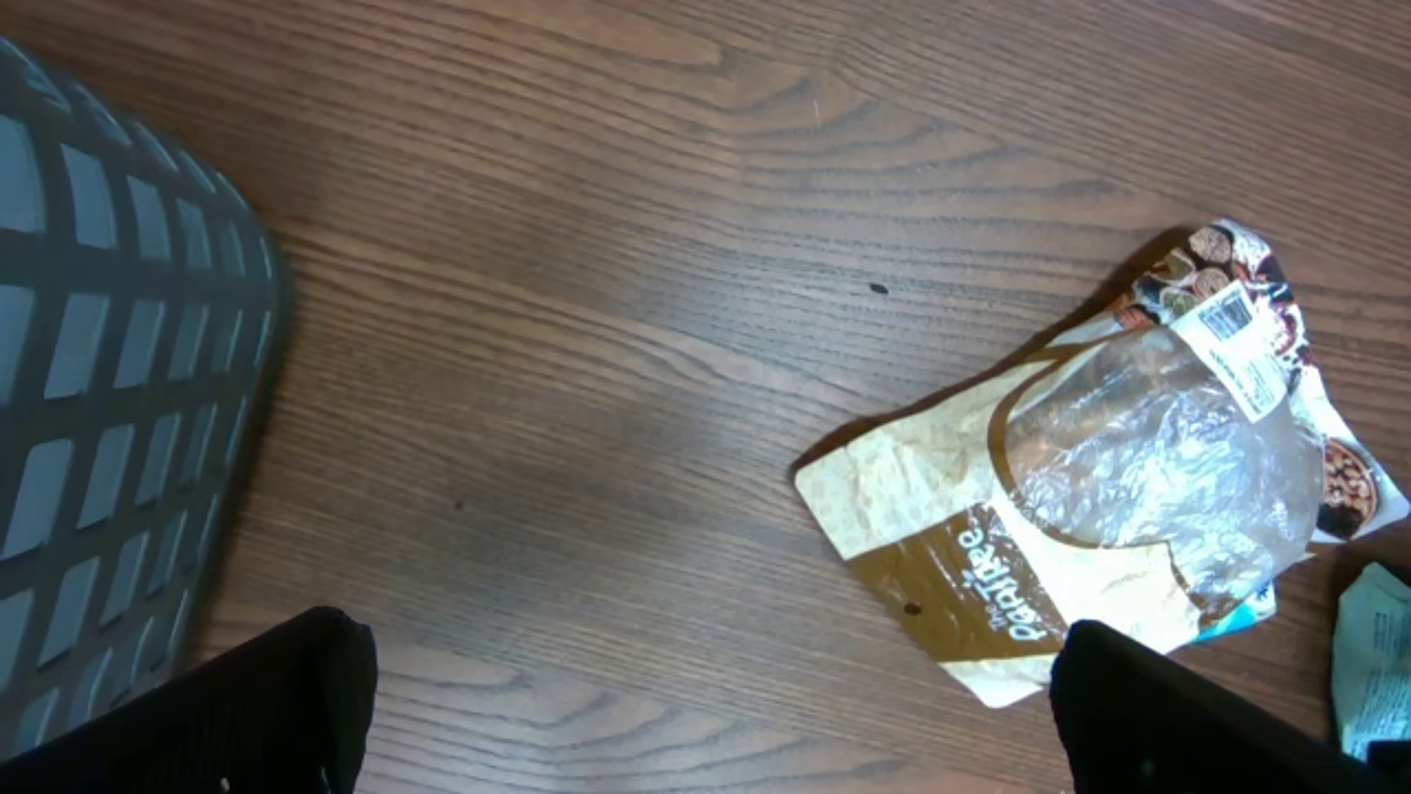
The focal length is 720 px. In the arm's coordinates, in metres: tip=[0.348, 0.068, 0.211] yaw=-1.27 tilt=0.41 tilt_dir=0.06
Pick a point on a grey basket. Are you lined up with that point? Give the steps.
Grey basket: at (144, 287)
Going straight down, the gripper lands at: (654, 449)
Error right in the picture ≈ -0.135 m
Error up in the picture ≈ 0.058 m
Picture right, in the arm's axes = (cos(yaw), sin(yaw)) = (cos(-1.27), sin(-1.27)) = (0.296, -0.955)
Picture up, in the arm's axes = (-sin(yaw), cos(yaw)) = (0.955, 0.296)
Move = error right · picture right + error up · picture up = -0.135 · (0.296, -0.955) + 0.058 · (0.955, 0.296) = (0.015, 0.146) m
New position = tip + move = (0.348, 0.068) + (0.015, 0.146) = (0.363, 0.214) m
Length of the move = √(0.015² + 0.146²) = 0.147 m
Lined up (within 0.02 m)? 0.147 ≥ 0.02, so no
